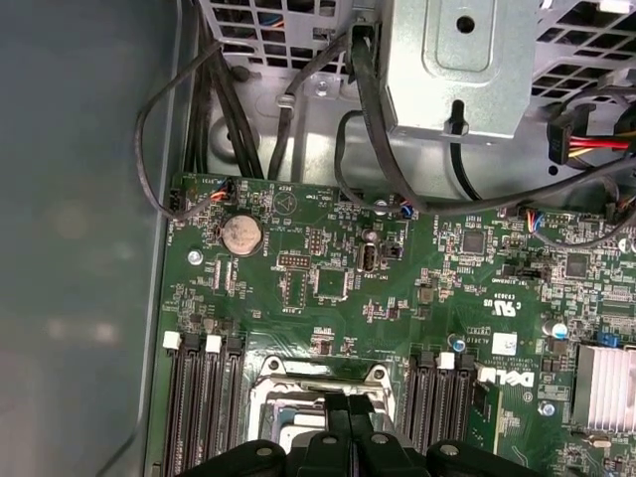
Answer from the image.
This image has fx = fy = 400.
Tell me: the point at column 328, row 75 or the point at column 46, row 429, which is nearer the camera?
The point at column 46, row 429
What depth does the camera see the point at column 476, row 299 at?
210 mm
How far is the point at column 46, row 429 from the point at column 476, row 299?
194 mm
